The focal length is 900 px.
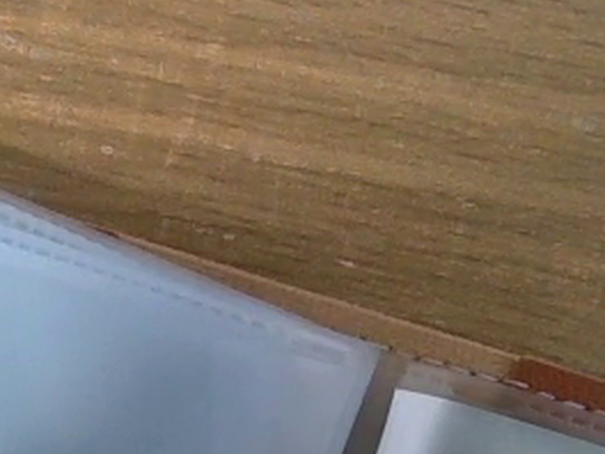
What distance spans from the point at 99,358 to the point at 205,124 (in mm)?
29

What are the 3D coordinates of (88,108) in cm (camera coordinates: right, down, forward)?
(-2.4, -1.3, 10.0)

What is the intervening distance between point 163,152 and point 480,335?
1.58 inches

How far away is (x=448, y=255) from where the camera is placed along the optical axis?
0.102 m

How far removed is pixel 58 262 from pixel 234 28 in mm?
33

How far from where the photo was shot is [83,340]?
0.306 ft

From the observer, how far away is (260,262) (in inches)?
3.96

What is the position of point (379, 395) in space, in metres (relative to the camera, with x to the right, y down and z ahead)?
(0.008, 0.018, 0.099)

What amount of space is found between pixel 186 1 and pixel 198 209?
23mm

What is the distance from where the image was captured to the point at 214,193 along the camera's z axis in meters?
0.101

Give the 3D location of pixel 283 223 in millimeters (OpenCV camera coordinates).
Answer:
(-2, 0, 101)

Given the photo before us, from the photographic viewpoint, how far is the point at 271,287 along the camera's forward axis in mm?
100

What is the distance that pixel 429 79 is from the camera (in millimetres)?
104

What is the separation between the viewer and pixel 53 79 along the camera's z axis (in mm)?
100

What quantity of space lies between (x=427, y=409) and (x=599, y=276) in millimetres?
23

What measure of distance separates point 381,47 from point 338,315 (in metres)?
0.030

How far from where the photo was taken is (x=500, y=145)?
0.104 metres

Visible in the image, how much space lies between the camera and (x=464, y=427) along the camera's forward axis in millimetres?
100
